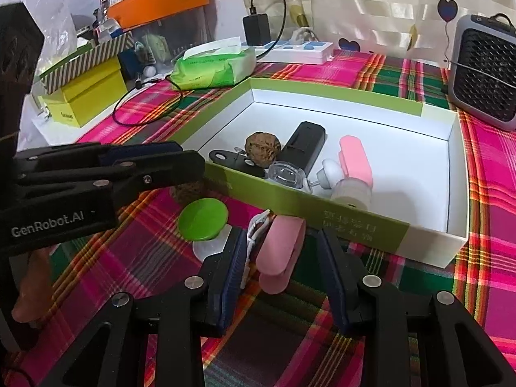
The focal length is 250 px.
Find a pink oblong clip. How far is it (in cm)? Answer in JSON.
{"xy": [280, 251], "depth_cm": 13.2}
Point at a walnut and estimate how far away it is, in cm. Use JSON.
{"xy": [261, 147], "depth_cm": 19.8}
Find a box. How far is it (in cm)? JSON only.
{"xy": [418, 217], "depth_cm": 16.0}
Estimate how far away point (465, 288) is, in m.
0.11
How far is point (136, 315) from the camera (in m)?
0.06
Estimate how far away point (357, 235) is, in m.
0.15
